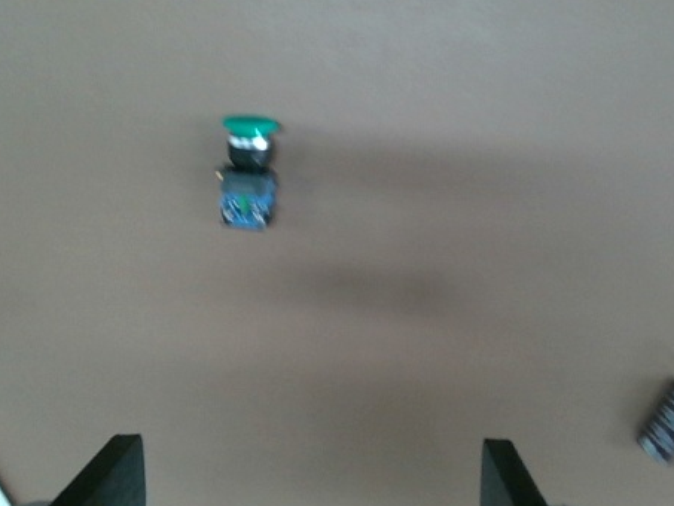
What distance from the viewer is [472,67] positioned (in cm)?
40.1

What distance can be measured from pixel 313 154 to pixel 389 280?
0.114 m

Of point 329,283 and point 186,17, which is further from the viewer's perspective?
point 329,283

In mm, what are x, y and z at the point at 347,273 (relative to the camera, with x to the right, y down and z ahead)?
(9, 16, 455)

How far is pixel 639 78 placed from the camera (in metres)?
0.391

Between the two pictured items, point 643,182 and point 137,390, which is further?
point 137,390

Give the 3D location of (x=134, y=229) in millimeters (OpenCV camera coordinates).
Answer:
(-160, -18, 462)

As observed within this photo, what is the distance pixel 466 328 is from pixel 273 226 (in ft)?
0.567

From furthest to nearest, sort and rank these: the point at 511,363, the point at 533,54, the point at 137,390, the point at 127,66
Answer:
the point at 137,390 > the point at 511,363 > the point at 127,66 > the point at 533,54

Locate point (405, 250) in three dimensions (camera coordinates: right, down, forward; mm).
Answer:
(53, -2, 445)

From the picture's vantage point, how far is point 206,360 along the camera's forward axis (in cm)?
49.0

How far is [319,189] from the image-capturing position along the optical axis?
438 millimetres

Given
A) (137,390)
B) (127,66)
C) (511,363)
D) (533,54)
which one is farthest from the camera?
(137,390)

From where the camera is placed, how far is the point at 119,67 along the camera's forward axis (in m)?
0.425

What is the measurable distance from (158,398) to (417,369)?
0.225 meters

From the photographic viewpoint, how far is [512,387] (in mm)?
469

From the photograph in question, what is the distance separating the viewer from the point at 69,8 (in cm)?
41.6

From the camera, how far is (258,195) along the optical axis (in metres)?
0.416

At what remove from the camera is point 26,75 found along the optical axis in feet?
1.424

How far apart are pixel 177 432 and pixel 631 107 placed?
45.0 centimetres

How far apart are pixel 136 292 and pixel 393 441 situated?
0.250 m

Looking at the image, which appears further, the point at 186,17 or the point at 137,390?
the point at 137,390

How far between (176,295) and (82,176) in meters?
0.118
